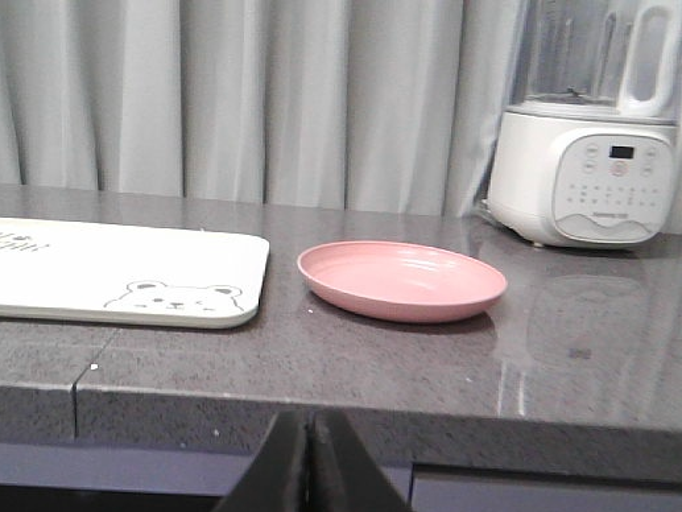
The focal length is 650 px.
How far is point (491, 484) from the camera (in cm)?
45.2
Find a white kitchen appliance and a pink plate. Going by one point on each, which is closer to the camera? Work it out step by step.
White kitchen appliance: pixel (583, 159), depth ≈ 79.0 cm
Pink plate: pixel (401, 283), depth ≈ 65.3 cm
Depths: 65.3 < 79.0
Closer: pink plate
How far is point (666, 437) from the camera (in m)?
0.429
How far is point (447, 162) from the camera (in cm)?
101.4
